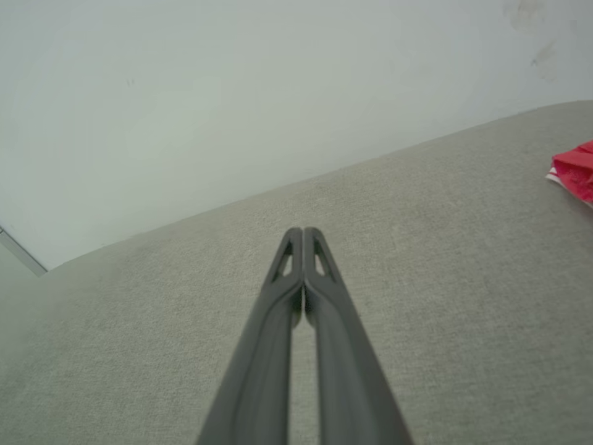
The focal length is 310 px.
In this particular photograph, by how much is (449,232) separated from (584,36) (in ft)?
1.757

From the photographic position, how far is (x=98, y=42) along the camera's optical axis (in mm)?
589

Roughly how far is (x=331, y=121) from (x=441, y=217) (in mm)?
399

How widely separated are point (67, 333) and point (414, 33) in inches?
27.40

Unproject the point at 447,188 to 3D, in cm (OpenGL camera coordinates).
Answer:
(15.9, 3.7, -31.7)

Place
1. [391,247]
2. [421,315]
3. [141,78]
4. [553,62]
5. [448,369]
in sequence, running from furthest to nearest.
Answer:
[141,78], [553,62], [391,247], [421,315], [448,369]

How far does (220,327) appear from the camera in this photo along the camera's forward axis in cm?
27.4

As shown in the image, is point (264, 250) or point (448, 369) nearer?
point (448, 369)

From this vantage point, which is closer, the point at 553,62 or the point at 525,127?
the point at 525,127

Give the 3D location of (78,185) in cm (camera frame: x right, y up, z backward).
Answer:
(-57.3, 9.7, -79.0)

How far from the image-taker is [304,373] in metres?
0.209

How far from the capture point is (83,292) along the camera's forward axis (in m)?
0.454

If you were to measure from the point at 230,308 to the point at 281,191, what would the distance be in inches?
9.62

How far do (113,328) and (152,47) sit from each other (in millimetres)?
527

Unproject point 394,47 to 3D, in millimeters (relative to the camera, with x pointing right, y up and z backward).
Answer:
(175, 315, -534)

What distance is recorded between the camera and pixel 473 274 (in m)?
0.222

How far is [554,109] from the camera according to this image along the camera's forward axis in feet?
1.287

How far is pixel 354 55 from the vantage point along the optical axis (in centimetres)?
55.0

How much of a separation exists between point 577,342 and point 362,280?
0.138 meters

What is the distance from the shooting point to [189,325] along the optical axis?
11.47 inches

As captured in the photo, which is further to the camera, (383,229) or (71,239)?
(71,239)

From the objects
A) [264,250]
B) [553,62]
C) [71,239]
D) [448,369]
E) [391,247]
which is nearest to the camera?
[448,369]

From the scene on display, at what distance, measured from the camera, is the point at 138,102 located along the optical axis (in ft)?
2.122
